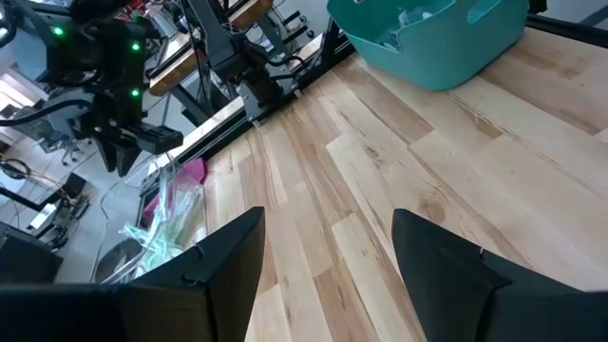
camera proximity the surface at (132, 140) vs the surface at (175, 82): the surface at (132, 140)
camera proximity the surface at (474, 190) vs the surface at (8, 142): the surface at (474, 190)
camera proximity the surface at (221, 144) vs the surface at (457, 190): the surface at (457, 190)
the surface at (502, 192) z distance from camera: 29.7 cm
range the surface at (132, 140) to the surface at (474, 190): 41.7 cm
the surface at (175, 82) to the surface at (221, 144) dist: 107.2 cm
